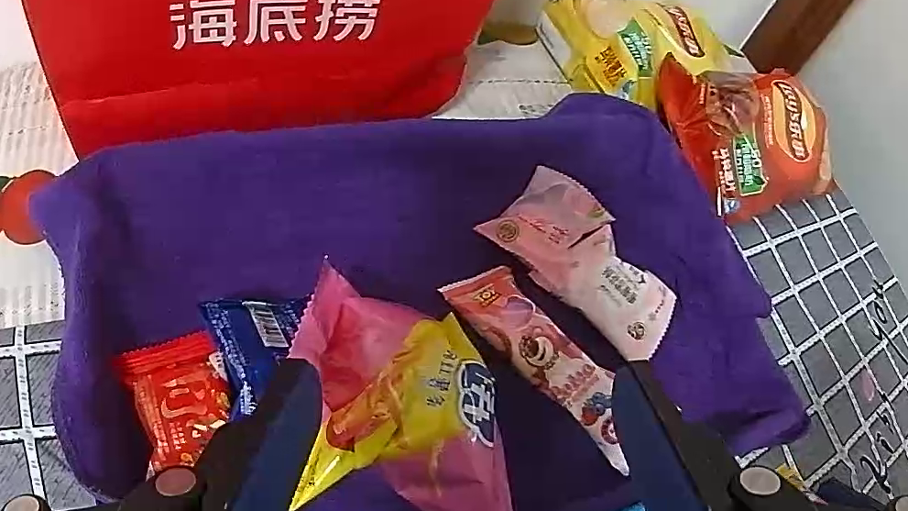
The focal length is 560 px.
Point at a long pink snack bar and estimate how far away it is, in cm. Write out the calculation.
Position in the image: (545, 356)
Endpoints: (532, 383), (573, 342)
Size in the image = sqrt((573 - 532)^2 + (383 - 342)^2) = 58 px
True size: about 2.6 cm
Depth = focal length * true size / size in the image = 560 * 2.6 / 58 = 25.1 cm
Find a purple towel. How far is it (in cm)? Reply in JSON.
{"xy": [147, 227], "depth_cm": 23.4}
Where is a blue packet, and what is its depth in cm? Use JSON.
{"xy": [255, 331], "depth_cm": 22.0}
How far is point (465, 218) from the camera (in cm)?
30.3
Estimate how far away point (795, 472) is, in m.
0.279
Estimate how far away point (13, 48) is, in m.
0.266
